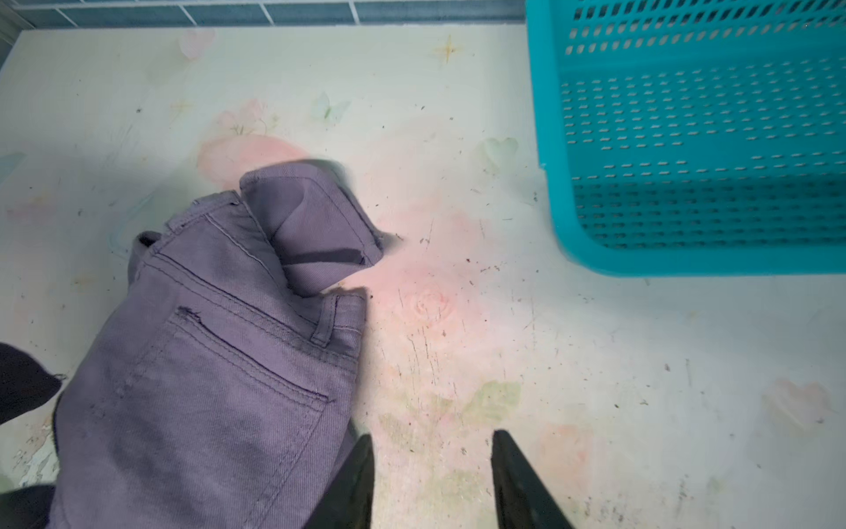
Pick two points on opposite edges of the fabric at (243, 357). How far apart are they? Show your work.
Actual span ≈ 20.1 cm
Opposite edges: (101, 330), (355, 379)
Span in pixels = √((355 − 101)² + (379 − 330)²) = 259 px
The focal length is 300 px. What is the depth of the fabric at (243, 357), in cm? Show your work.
Distance = focal length × actual span / span in pixels = 300 × 20.1 / 259 = 23.3 cm
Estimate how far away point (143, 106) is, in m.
0.38
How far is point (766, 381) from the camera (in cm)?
22.1
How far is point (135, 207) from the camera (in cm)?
34.3
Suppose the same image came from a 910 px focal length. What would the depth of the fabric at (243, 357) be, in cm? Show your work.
Distance = focal length × actual span / span in pixels = 910 × 20.1 / 259 = 70.6 cm
